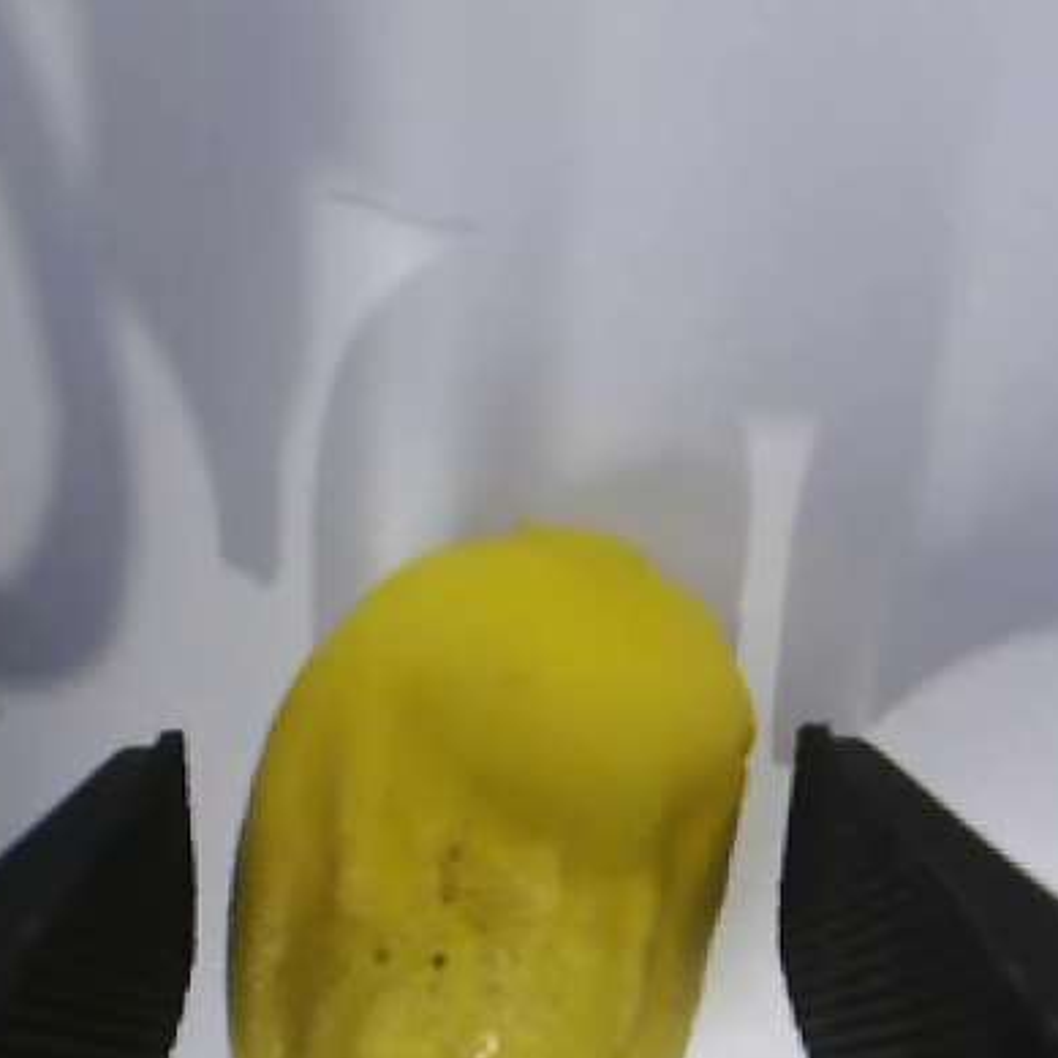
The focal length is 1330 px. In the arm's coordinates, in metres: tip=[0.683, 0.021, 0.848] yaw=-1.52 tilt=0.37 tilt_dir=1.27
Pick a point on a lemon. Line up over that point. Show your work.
Lemon: pixel (490, 928)
Spot straight below the gripper: (480, 832)
Error right in the image ≈ 0.007 m
Error up in the image ≈ 0.003 m
Image right, in the arm's axes = (cos(yaw), sin(yaw)) = (cos(-1.52), sin(-1.52)) = (0.051, -0.999)
Image up, in the arm's axes = (-sin(yaw), cos(yaw)) = (0.999, 0.051)
Move = error right * image right + error up * image up = 0.007 * (0.051, -0.999) + 0.003 * (0.999, 0.051) = (0.003, -0.007) m
New position = tip + move = (0.683, 0.021) + (0.003, -0.007) = (0.686, 0.014) m
Length of the move = sqrt(0.003^2 + (-0.007)^2) = 0.008 m
Already lined up (within 0.02 m)? 0.008 < 0.02, so yes
